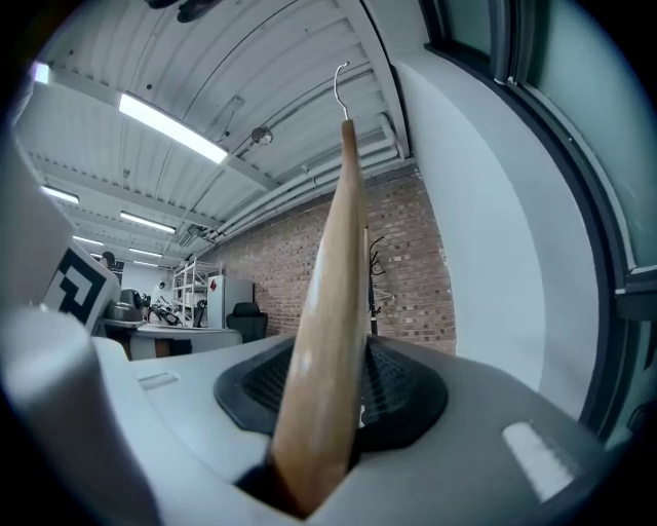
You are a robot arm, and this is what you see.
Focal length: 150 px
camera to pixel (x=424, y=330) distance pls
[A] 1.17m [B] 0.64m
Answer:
[A]
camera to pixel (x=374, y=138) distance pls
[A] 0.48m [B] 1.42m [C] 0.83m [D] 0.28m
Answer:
[B]
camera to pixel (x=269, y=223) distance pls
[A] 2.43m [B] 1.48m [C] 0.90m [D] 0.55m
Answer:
[A]
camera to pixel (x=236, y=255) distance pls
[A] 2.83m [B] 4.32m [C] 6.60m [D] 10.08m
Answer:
[A]
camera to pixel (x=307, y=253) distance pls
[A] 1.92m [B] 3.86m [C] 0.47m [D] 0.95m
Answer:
[A]
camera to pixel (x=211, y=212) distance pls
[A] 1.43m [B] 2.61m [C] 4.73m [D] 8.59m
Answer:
[B]
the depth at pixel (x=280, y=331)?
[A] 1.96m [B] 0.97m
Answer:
[A]
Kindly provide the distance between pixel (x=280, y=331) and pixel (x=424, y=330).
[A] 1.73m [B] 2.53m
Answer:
[A]
